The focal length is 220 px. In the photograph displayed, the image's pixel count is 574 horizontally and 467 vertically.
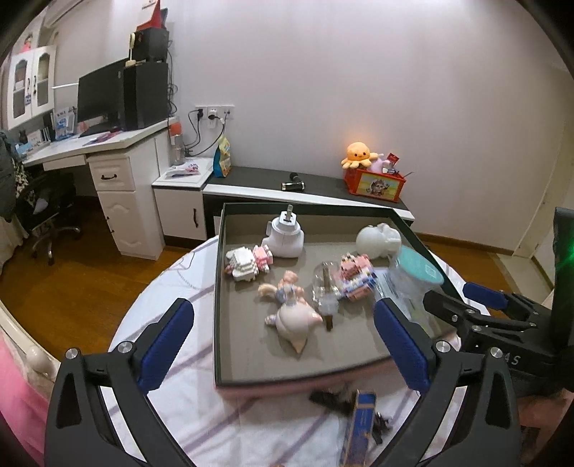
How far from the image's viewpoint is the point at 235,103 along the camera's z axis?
110.8 centimetres

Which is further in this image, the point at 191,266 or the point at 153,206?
the point at 153,206

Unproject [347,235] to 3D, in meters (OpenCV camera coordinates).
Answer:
(0.108, -0.001, 0.351)

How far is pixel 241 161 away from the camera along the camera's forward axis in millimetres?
1336

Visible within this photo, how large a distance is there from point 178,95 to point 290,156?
81.9cm

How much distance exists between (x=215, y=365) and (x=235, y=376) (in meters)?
0.053

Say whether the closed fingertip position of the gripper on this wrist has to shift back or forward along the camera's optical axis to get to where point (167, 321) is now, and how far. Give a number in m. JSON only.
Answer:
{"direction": "back", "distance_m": 0.048}

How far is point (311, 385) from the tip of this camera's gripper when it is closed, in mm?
89

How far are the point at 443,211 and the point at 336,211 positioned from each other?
1710 mm

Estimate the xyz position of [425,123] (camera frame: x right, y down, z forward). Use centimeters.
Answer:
(94.7, -74.4, 108.4)

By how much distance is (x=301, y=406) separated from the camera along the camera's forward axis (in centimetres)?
15.7

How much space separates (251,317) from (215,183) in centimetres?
103.3

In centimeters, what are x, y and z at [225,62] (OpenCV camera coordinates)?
(-31.8, -98.8, 94.4)

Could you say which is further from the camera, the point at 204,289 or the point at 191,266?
the point at 191,266

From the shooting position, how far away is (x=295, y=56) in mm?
923

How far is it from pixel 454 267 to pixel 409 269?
5.909 ft

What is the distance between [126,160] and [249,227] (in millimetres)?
857

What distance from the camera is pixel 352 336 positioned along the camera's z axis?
0.218 meters

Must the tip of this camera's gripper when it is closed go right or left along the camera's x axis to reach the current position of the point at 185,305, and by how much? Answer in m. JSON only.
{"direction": "left", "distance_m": 0.048}

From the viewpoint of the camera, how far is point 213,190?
1067mm

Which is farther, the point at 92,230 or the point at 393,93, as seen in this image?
the point at 92,230

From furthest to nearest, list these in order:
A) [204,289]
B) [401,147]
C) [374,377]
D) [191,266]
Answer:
[401,147] → [191,266] → [204,289] → [374,377]

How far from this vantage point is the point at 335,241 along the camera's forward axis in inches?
13.61

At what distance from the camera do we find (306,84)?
103.2 cm

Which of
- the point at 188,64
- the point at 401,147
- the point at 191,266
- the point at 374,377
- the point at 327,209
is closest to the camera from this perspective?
the point at 374,377

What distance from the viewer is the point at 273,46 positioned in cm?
88.8

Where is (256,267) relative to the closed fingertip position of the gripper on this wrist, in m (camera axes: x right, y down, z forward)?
(-0.030, 0.002, 0.130)
